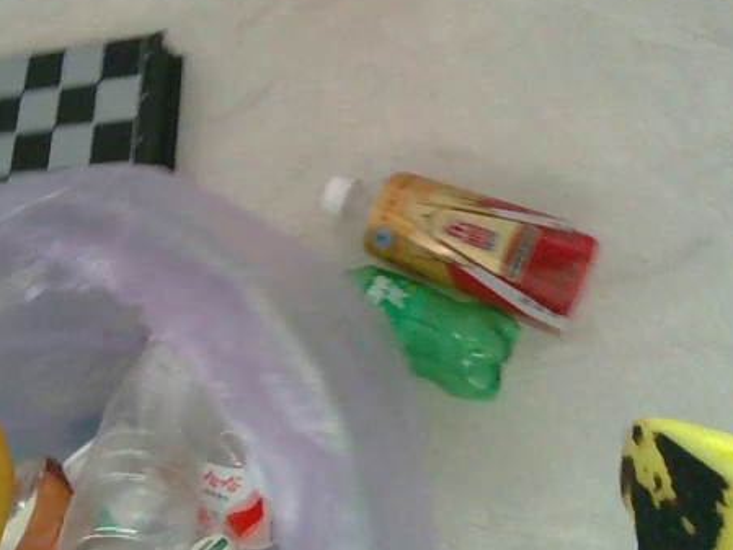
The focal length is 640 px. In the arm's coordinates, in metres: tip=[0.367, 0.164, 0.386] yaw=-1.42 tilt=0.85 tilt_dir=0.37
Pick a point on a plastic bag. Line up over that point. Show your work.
Plastic bag: at (5, 304)
Where the gripper would land: (449, 455)
Error right in the image ≈ -0.180 m
Error up in the image ≈ 0.066 m
Image right, in the arm's axes = (cos(yaw), sin(yaw)) = (cos(-1.42), sin(-1.42)) = (0.150, -0.989)
Image up, in the arm's axes = (-sin(yaw), cos(yaw)) = (0.989, 0.150)
Move = error right × image right + error up × image up = -0.180 × (0.150, -0.989) + 0.066 × (0.989, 0.150) = (0.038, 0.188) m
Target = tip + move = (0.367, 0.164) + (0.038, 0.188) = (0.405, 0.352) m
Distance to move = √(0.038² + 0.188²) = 0.192 m
Lined up already (within 0.02 m)? 0.192 ≥ 0.02, so no
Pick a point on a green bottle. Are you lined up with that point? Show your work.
Green bottle: at (459, 341)
Where the gripper would land: (449, 455)
Error right in the image ≈ 0.014 m
Error up in the image ≈ 0.067 m
Image right, in the arm's axes = (cos(yaw), sin(yaw)) = (cos(-1.42), sin(-1.42)) = (0.150, -0.989)
Image up, in the arm's axes = (-sin(yaw), cos(yaw)) = (0.989, 0.150)
Move = error right × image right + error up × image up = 0.014 × (0.150, -0.989) + 0.067 × (0.989, 0.150) = (0.068, -0.004) m
Target = tip + move = (0.367, 0.164) + (0.068, -0.004) = (0.435, 0.160) m
Distance to move = √(0.068² + (-0.004)²) = 0.068 m
Lined up (within 0.02 m)? 0.068 ≥ 0.02, so no
